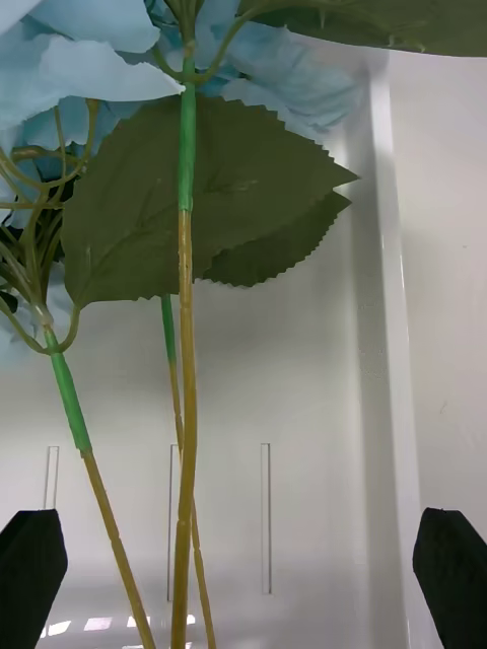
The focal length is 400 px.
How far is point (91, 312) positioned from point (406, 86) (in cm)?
26.7

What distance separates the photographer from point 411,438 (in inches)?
8.00

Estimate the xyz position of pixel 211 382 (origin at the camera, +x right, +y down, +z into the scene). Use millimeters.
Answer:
(-16, 32, 219)

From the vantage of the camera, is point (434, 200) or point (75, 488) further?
point (434, 200)

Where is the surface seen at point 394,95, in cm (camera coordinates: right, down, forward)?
(10.8, -16.3, 28.0)

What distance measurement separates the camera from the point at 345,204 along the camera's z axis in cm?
24.7

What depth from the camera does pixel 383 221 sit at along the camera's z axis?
219 millimetres

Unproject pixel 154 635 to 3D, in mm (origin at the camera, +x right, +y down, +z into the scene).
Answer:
(-42, 153, 193)

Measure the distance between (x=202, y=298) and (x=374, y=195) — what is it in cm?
11.4

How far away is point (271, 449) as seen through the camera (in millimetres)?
218

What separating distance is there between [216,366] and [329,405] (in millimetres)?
68

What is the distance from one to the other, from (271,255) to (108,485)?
152 millimetres

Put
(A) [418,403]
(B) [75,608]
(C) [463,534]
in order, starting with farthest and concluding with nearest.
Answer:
(A) [418,403], (B) [75,608], (C) [463,534]

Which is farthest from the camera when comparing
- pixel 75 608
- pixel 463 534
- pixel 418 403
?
pixel 418 403

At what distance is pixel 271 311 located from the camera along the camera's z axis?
232 mm

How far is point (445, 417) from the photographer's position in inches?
9.56

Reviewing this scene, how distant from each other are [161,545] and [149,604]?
1.10 inches

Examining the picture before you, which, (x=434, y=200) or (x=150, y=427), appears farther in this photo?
(x=434, y=200)

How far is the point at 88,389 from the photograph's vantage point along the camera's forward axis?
209mm

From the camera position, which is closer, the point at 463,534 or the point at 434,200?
the point at 463,534

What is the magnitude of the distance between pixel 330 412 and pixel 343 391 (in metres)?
0.014

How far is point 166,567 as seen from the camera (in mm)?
199

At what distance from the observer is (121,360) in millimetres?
214
